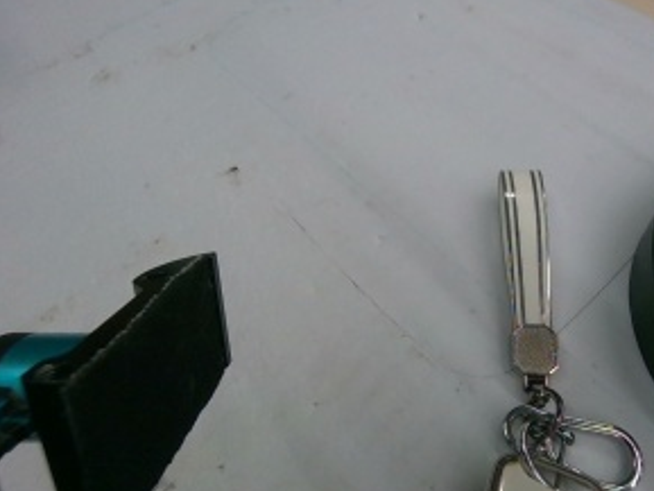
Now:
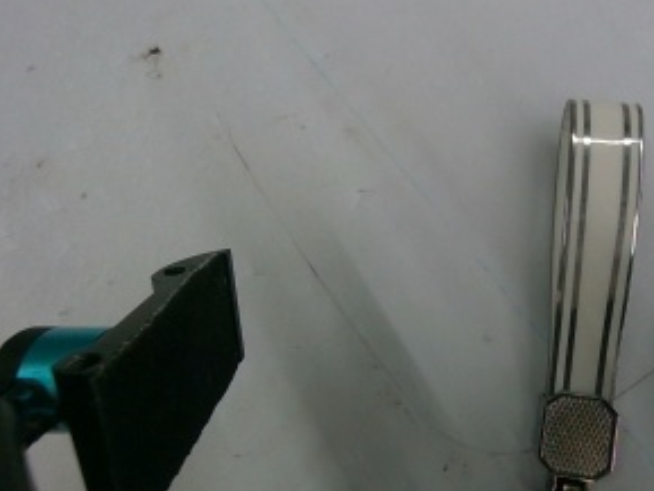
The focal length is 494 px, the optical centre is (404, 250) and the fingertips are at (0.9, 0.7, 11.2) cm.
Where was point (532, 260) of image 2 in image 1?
[493, 264]
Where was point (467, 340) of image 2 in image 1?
[460, 313]
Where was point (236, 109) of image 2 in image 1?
[293, 198]
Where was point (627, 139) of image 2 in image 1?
[535, 190]
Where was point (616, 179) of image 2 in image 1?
[533, 211]
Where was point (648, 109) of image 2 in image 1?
[545, 173]
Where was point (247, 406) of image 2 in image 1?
[319, 370]
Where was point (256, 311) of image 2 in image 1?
[320, 312]
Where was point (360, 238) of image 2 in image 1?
[384, 263]
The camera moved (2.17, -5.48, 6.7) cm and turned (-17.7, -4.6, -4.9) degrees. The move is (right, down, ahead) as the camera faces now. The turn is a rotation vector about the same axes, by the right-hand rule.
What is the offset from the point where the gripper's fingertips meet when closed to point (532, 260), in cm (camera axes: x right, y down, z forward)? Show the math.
In image 1: (493, 264)
Lens distortion: small
Corrected for the turn = (493, 264) rotated by (17.7, 4.6, 4.9) degrees = (544, 117)
Disparity in y = 117 - 260 = -143 px
Pixels from centre = 117 - 250 = -133 px
Depth = (focal length * move down - pixels from centre * move ahead) / disparity = (494 * (-5.48) - (-133) * 6.7) / (-143) = (-2707.12 - (-891.1)) / (-143) = -1816.02 / (-143) = 12.7 cm
Right of the camera = (x - centre x) * depth / focal length = (532 - 404) * 12.7 / 494 = 3.3 cm
Down from the camera = (y - centre y) * depth / focal length = (260 - 250) * 12.7 / 494 = 0.3 cm
From the fingertips = (right, down, depth) - fingertips = (3.3, 0.3, 12.7) - (0.9, 0.7, 11.2) = (2.4, -0.4, 1.5) cm
Between the fingers? no
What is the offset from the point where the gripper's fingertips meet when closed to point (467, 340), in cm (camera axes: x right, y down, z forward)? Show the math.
In image 1: (460, 313)
Lens distortion: small
Corrected for the turn = (460, 313) rotated by (17.7, 4.6, 4.9) degrees = (502, 165)
Disparity in y = 165 - 340 = -175 px
Pixels from centre = 165 - 250 = -85 px
Depth = (focal length * move down - pixels from centre * move ahead) / disparity = (494 * (-5.48) - (-85) * 6.7) / (-175) = (-2707.12 - (-569.5)) / (-175) = -2137.62 / (-175) = 12.2 cm
Right of the camera = (x - centre x) * depth / focal length = (467 - 404) * 12.2 / 494 = 1.6 cm
Down from the camera = (y - centre y) * depth / focal length = (340 - 250) * 12.2 / 494 = 2.2 cm
From the fingertips = (right, down, depth) - fingertips = (1.6, 2.2, 12.2) - (0.9, 0.7, 11.2) = (0.7, 1.5, 1.0) cm
Between the fingers? maybe
